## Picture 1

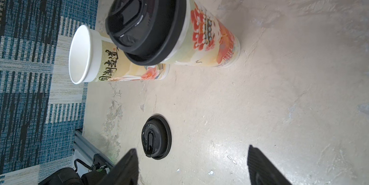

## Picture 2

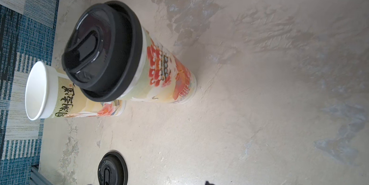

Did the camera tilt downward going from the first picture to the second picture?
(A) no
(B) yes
(A) no
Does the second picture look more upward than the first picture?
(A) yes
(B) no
(A) yes
